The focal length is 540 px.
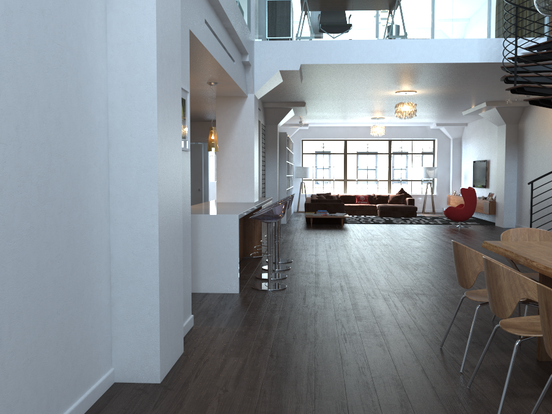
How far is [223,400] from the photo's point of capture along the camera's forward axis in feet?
10.2

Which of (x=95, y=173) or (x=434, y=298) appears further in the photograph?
(x=434, y=298)

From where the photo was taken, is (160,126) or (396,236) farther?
(396,236)

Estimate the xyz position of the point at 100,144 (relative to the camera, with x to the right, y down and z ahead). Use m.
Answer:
(-1.02, -0.36, 3.19)

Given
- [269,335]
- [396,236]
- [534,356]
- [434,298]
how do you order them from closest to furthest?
1. [534,356]
2. [269,335]
3. [434,298]
4. [396,236]

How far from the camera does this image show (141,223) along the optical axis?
10.9ft

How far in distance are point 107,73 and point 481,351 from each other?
3202 millimetres

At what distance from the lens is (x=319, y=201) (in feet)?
47.6

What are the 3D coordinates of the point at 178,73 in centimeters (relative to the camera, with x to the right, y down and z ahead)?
(-68, -92, 378)

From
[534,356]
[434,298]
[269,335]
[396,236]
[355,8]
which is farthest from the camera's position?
[396,236]

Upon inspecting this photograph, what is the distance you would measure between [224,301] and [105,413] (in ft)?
8.71

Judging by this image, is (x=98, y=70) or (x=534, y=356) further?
(x=534, y=356)

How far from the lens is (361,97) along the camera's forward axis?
11.9 metres

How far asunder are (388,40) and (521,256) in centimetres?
540

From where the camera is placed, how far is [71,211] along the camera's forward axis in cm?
281

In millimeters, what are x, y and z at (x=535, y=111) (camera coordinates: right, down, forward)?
(5857, -2150, 12148)

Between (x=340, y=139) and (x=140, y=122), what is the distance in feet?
53.3

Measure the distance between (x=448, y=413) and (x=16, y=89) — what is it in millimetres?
2659

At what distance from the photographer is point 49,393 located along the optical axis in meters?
2.60

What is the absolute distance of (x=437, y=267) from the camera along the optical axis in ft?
24.9

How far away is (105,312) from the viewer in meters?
3.28

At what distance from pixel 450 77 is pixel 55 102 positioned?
808 cm

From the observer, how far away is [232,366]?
367 cm
